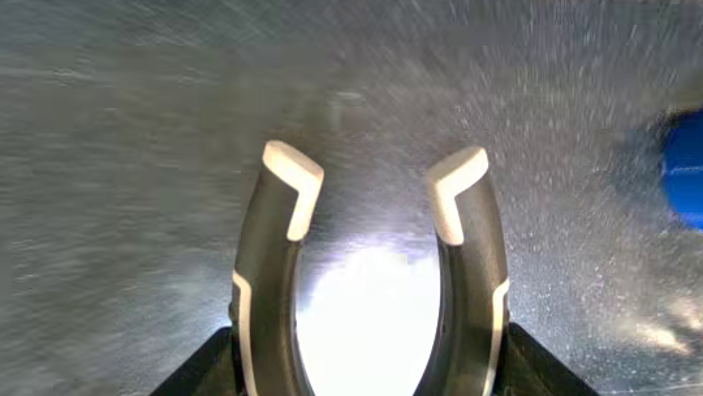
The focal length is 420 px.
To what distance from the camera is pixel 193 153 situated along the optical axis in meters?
0.235

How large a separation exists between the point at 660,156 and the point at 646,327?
4.40 inches

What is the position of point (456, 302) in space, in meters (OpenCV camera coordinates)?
(0.021, 0.021, 0.083)

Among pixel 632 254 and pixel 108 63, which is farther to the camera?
pixel 632 254

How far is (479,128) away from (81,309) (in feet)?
0.813

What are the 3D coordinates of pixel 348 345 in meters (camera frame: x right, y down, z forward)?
(-0.002, 0.086, 0.245)

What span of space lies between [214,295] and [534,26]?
0.826ft

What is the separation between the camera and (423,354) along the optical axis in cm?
25.0

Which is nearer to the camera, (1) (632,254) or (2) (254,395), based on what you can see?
(2) (254,395)

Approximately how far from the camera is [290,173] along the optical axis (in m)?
0.081

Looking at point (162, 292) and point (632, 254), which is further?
point (632, 254)

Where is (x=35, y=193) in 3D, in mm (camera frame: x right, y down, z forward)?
(-168, -2, 225)

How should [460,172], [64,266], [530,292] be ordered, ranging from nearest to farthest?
[460,172]
[64,266]
[530,292]

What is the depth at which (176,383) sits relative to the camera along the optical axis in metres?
0.073

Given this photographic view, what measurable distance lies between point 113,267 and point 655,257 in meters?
0.330

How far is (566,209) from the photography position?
0.263 meters

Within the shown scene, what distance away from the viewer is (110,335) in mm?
228

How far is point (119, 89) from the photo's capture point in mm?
231

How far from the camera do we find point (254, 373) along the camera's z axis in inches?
3.24

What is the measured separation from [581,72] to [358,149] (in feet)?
0.501

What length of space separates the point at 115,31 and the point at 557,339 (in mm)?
316

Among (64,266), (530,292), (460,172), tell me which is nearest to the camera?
(460,172)

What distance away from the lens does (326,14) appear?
246 millimetres
